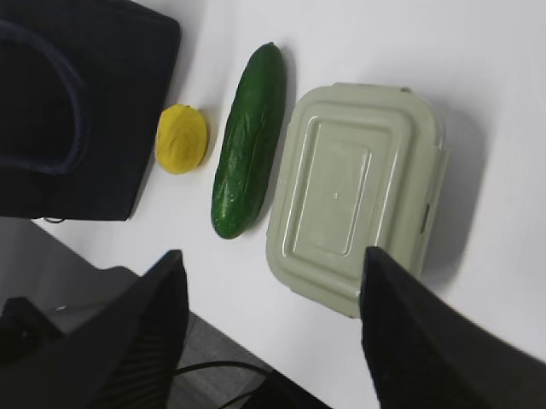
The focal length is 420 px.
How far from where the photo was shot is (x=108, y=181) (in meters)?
0.443

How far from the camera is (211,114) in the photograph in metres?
0.411

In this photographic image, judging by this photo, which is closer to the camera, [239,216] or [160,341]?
[160,341]

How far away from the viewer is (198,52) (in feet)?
1.395

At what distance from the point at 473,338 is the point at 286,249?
0.682 ft

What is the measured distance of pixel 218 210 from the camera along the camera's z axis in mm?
352

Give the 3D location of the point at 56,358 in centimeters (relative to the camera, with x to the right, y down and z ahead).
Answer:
(-3.6, 2.8, 6.9)

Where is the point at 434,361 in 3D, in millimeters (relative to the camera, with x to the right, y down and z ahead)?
(27, 29, 71)

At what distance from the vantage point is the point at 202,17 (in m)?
0.424

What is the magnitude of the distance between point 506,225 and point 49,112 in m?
0.353

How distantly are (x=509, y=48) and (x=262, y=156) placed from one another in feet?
0.606

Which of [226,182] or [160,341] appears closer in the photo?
[160,341]

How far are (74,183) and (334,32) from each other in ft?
0.940

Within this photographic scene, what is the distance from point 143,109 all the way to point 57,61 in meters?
0.120

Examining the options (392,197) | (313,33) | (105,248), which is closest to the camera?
(392,197)

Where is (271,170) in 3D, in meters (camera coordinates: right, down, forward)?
(-0.003, -0.017, 0.362)

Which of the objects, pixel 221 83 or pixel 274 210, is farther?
pixel 221 83

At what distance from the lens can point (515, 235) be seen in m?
0.252

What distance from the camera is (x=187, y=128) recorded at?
386 millimetres

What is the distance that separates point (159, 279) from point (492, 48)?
0.255 m

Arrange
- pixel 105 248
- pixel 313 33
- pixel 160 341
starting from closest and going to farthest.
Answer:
pixel 160 341
pixel 313 33
pixel 105 248

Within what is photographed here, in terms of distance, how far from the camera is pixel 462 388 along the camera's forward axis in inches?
2.39

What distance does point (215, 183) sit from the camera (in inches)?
13.88
